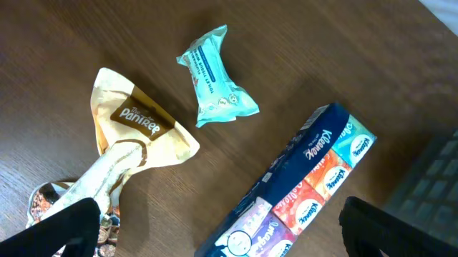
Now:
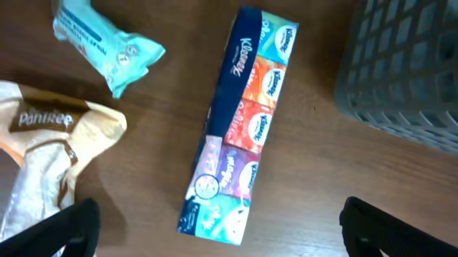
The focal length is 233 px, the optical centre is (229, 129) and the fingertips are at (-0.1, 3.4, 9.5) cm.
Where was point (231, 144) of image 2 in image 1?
[276, 215]
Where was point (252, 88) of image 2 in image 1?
[315, 175]
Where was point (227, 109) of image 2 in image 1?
[287, 183]
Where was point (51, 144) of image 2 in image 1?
[134, 143]
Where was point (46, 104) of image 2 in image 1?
[145, 108]
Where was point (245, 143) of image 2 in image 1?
[289, 220]
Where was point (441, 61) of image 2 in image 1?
out of view
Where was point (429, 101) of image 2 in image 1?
out of view
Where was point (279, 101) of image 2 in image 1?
[333, 196]
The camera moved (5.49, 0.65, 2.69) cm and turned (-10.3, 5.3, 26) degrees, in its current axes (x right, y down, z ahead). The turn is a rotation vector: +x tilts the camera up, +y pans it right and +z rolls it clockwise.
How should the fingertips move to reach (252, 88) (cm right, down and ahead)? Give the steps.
Same point in image 1: (315, 175)
Lens distortion: small
Without the rotation = (315, 175) rotated by (10.3, -5.3, -26) degrees = (293, 97)
Shift in x = 293 - 252 = 41 px
Pixels from centre = 293 - 229 = 64 px
Depth = (focal length × move right - pixels from centre × move ahead) / shift = (233 × 5.49 - 64 × 2.69) / 41 = (1279.17 - 172.16) / 41 = 1107.01 / 41 = 27.0 cm
Right of the camera = (x - centre x) × depth / focal length = (252 - 229) × 27.0 / 233 = 2.7 cm
Down from the camera = (y - centre y) × depth / focal length = (88 - 129) × 27.0 / 233 = -4.8 cm
Offset = (right, down, depth) - fingertips = (2.7, -4.8, 27.0) - (-0.1, 3.4, 9.5) = (2.8, -8.2, 17.5) cm
Between the fingers? no
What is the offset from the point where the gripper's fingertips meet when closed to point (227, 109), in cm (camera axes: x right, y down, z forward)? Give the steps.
Same point in image 1: (287, 183)
Lens distortion: small
Without the rotation = (287, 183) rotated by (10.3, -5.3, -26) degrees = (272, 116)
Shift in x = 272 - 227 = 45 px
Pixels from centre = 272 - 229 = 43 px
Depth = (focal length × move right - pixels from centre × move ahead) / shift = (233 × 5.49 - 43 × 2.69) / 45 = (1279.17 - 115.67) / 45 = 1163.5 / 45 = 25.9 cm
Right of the camera = (x - centre x) × depth / focal length = (227 - 229) × 25.9 / 233 = -0.2 cm
Down from the camera = (y - centre y) × depth / focal length = (109 - 129) × 25.9 / 233 = -2.2 cm
Offset = (right, down, depth) - fingertips = (-0.2, -2.2, 25.9) - (-0.1, 3.4, 9.5) = (-0.1, -5.6, 16.4) cm
Between the fingers? no
